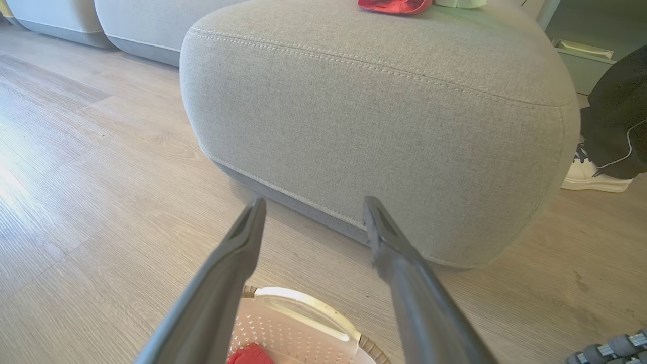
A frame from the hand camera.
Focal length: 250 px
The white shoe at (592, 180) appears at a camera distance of six hundred twenty-nine millimetres.
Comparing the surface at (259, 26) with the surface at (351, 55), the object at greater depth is the surface at (259, 26).
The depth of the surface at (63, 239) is four hundred fifty-nine millimetres.
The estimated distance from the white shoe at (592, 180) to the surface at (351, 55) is seven hundred ninety-three millimetres.
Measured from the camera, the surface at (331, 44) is two hundred eighty-six millimetres away.
